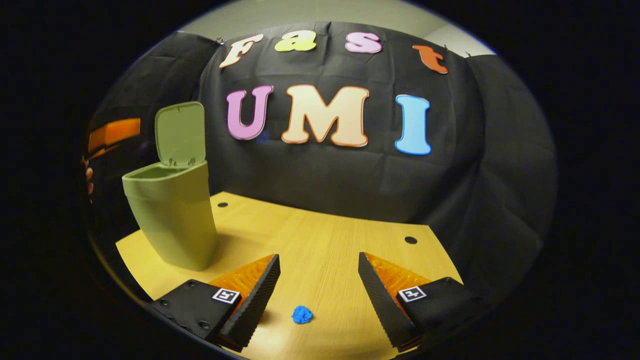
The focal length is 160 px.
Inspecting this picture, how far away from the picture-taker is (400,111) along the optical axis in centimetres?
56.9

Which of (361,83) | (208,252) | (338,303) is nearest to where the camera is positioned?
(338,303)

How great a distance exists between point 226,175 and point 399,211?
92.1 centimetres

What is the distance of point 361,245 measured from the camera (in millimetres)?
509

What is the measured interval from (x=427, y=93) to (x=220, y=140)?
112.4cm

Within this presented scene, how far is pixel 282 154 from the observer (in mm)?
703

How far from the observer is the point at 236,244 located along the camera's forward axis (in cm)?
43.1

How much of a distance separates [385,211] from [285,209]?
1.525 ft

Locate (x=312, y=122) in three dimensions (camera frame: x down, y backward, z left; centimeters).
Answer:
(-30.6, -64.9, 3.3)

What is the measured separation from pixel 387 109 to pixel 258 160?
65.3 cm

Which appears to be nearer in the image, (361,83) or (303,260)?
(303,260)

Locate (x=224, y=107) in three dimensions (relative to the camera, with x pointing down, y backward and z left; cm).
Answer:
(-48.8, -68.3, 53.8)

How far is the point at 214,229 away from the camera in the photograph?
1.315 feet

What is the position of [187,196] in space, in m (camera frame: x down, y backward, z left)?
(0.030, -0.258, 0.289)

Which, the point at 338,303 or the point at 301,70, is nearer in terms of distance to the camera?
the point at 338,303

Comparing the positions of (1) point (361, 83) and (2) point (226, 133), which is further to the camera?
(2) point (226, 133)

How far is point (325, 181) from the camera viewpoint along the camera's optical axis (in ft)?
2.305

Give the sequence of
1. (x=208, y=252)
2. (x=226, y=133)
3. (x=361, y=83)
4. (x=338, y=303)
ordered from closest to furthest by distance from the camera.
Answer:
(x=338, y=303), (x=208, y=252), (x=361, y=83), (x=226, y=133)

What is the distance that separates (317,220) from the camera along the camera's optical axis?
662 mm

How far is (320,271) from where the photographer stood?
380mm

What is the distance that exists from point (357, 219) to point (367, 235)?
0.126 m

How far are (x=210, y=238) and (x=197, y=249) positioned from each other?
0.087 meters

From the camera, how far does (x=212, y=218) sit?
39.1 centimetres
